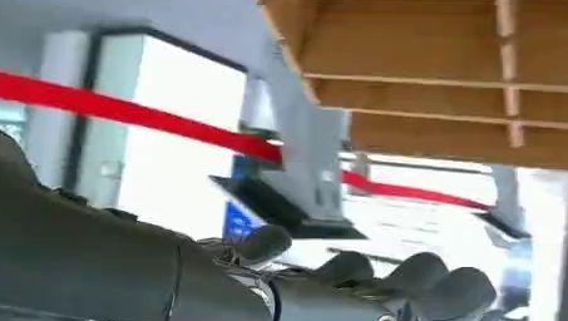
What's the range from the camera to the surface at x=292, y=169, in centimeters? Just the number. 134.5
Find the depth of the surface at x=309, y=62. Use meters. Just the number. 0.260
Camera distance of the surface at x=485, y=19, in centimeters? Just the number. 22.4
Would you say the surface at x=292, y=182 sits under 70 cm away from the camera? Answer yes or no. no
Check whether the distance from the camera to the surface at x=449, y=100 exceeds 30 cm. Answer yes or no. no
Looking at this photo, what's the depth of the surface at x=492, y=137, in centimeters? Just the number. 26.3
